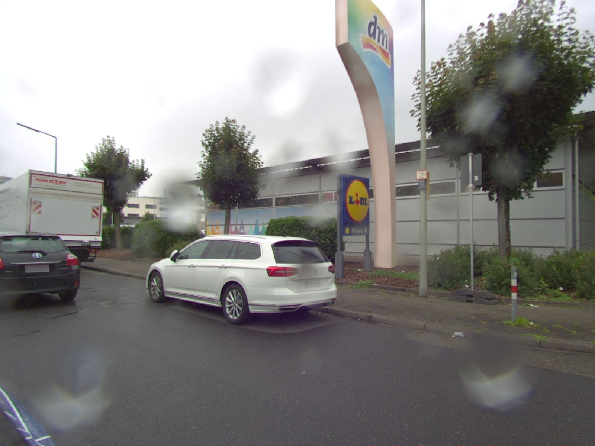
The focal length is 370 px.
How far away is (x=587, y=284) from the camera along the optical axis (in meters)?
7.15

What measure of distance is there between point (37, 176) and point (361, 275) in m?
12.4

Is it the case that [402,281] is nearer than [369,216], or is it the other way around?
[402,281]

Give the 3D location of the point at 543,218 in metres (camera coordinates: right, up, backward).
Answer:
(8.91, 0.15, -13.23)

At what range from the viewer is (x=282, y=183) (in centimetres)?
2246

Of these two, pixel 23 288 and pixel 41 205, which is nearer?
pixel 23 288

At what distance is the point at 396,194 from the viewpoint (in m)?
12.7

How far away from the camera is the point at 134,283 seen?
38.9 ft

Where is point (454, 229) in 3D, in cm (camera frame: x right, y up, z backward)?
(660, -26, -1540)

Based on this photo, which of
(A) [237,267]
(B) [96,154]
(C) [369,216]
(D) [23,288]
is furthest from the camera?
(B) [96,154]

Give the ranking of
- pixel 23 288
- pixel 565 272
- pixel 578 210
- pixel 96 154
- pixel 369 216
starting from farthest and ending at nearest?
1. pixel 96 154
2. pixel 578 210
3. pixel 369 216
4. pixel 565 272
5. pixel 23 288

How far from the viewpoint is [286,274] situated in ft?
19.2

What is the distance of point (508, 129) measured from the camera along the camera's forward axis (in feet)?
28.9

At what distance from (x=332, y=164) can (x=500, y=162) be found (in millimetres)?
11090

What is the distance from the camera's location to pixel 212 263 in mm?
6651

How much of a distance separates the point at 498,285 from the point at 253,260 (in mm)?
5450

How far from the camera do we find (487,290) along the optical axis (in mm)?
8225

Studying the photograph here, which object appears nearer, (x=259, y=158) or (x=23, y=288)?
(x=23, y=288)

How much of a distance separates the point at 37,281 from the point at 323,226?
8.86 meters

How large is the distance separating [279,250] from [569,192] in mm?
11968

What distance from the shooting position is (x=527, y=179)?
8.85 metres

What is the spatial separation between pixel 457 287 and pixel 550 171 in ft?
12.4

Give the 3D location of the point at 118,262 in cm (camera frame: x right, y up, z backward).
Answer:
(-910, -197, -1912)
